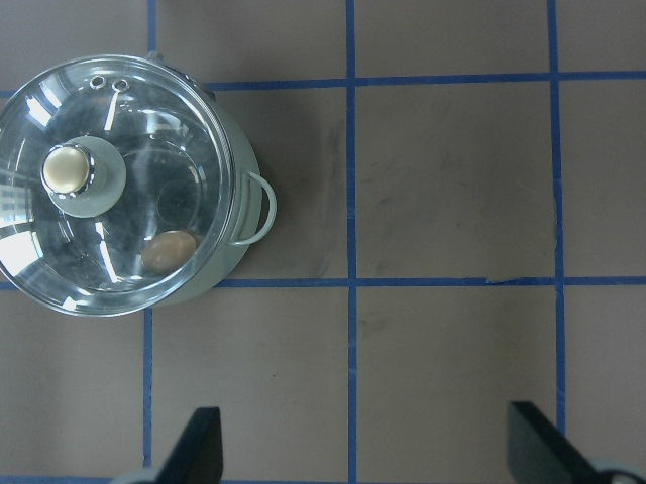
To grasp the egg at (169, 251), the jaws have to slide left.
In the wrist camera image, pointing straight at the egg at (169, 251) requires the gripper to move up.
Measured from the camera, the egg at (169, 251) is 47.6 centimeters away.
